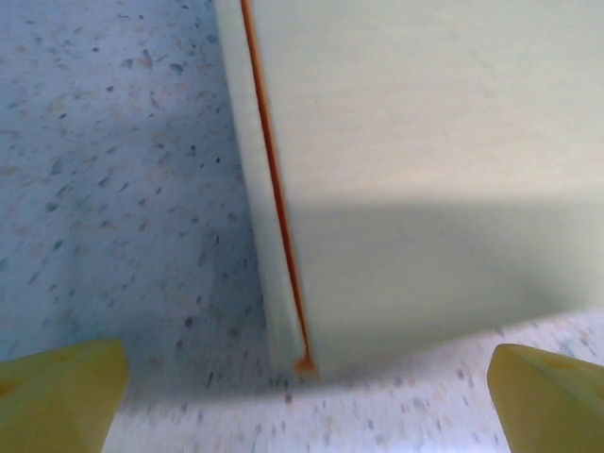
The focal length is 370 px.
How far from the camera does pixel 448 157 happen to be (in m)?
0.079

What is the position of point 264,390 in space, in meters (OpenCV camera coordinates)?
(-0.011, 0.050, 0.112)

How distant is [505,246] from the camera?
0.261ft

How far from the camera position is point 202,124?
4.50 inches

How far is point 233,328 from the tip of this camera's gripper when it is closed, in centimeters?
2.9

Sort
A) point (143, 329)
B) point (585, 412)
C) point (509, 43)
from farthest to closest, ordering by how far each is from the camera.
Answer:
1. point (143, 329)
2. point (509, 43)
3. point (585, 412)

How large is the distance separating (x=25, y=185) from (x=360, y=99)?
0.099 metres

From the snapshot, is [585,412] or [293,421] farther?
[293,421]

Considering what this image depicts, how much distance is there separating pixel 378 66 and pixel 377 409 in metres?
0.100

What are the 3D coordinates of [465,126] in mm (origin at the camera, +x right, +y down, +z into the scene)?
(36, -22, 80)

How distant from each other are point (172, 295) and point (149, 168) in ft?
0.129

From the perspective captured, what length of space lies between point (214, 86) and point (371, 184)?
6.8cm

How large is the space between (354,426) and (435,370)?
0.032 m

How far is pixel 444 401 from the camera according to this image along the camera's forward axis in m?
0.119

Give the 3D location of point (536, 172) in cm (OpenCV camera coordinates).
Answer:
(5.2, -1.2, 8.1)

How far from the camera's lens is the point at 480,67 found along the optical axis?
0.081 m

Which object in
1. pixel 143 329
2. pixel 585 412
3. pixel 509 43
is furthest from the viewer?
pixel 143 329

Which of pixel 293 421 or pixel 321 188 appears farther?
pixel 293 421

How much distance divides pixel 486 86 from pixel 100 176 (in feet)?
0.349

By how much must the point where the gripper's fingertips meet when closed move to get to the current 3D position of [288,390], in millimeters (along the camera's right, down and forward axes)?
(-5, 16, 20)

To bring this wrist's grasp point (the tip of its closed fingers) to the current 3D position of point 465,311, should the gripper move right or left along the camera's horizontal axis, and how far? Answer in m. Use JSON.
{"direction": "right", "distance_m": 0.033}

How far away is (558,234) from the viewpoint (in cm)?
8.2

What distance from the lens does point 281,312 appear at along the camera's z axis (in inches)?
2.86

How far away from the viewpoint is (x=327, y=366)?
0.072m

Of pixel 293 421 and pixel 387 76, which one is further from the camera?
pixel 293 421

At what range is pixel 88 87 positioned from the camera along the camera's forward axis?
4.35 inches

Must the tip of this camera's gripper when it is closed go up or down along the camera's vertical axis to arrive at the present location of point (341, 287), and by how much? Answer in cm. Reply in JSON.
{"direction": "up", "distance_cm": 2.2}
